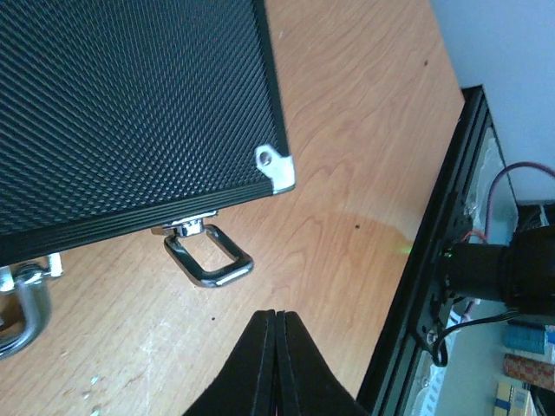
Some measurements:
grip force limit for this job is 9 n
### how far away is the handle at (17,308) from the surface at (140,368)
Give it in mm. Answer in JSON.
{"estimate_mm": 63}

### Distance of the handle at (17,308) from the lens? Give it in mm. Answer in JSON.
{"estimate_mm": 133}

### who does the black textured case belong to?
i can't tell who owns it from the photo.

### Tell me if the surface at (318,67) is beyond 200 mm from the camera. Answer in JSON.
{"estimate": true}

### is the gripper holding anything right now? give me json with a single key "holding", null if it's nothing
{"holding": null}

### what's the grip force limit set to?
9 n

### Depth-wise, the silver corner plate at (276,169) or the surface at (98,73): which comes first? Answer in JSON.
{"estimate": "surface at (98,73)"}

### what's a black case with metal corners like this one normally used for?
storing and carrying things

